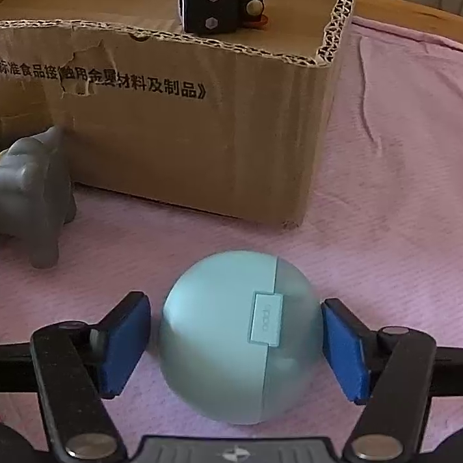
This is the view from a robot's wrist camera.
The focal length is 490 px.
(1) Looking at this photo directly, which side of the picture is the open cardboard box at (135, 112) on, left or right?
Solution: Left.
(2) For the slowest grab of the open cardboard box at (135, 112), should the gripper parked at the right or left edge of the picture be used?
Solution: Right.
